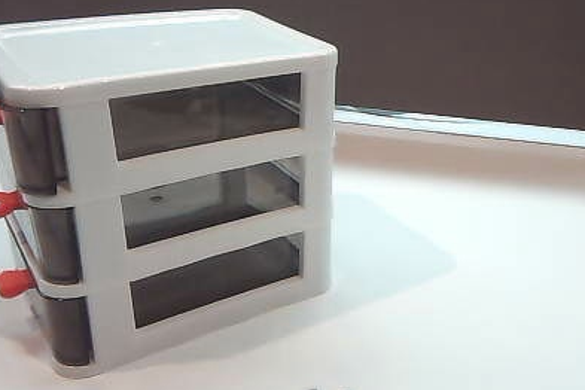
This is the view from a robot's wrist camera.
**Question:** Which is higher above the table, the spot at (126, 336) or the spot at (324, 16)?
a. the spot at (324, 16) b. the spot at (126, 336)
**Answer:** a.

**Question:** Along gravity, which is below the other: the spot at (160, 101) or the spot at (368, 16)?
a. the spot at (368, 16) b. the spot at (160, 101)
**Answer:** a.

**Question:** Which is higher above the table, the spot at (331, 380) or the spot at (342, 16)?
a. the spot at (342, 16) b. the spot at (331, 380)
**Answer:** a.

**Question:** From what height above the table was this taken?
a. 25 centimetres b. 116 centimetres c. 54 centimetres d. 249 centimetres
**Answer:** a.

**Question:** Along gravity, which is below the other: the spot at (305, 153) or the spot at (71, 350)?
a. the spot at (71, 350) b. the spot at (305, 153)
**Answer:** a.

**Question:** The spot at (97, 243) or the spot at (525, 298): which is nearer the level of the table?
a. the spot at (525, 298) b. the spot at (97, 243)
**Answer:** a.

